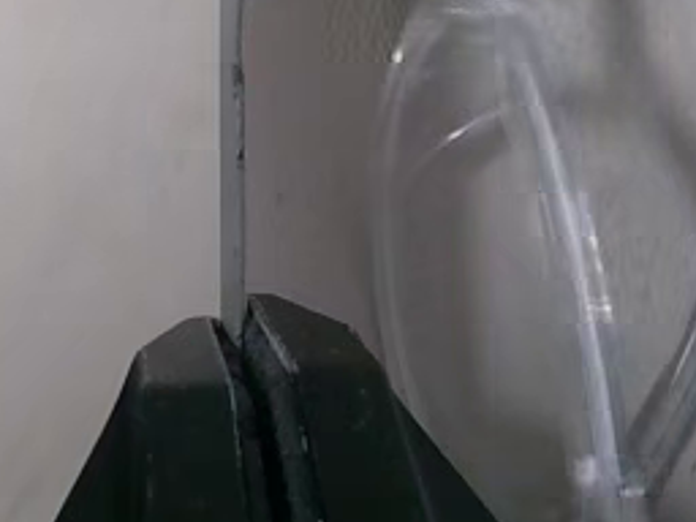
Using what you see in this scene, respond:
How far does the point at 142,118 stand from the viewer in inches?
6.51

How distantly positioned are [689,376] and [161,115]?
0.285 ft

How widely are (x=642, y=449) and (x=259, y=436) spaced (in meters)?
0.05

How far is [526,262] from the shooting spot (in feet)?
0.40

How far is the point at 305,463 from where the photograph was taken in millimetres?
69

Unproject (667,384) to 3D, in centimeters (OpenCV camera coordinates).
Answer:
(3.0, 1.2, 11.1)

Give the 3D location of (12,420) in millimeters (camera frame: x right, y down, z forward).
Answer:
(-51, 24, 160)

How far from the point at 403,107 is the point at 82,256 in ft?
0.19

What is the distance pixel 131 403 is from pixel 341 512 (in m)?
0.02

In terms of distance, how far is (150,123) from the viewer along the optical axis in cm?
16.4

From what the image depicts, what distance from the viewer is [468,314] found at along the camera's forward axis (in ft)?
0.41

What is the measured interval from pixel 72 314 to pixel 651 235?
8.5cm

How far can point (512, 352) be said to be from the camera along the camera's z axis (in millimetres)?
121

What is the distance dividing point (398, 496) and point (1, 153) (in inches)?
4.78

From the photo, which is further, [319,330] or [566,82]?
[566,82]

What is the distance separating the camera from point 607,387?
11.4 centimetres

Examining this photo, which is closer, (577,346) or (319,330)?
(319,330)

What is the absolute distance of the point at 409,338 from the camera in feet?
0.41

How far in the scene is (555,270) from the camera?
0.12 m

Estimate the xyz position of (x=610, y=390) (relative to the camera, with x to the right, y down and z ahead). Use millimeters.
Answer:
(25, 13, 113)
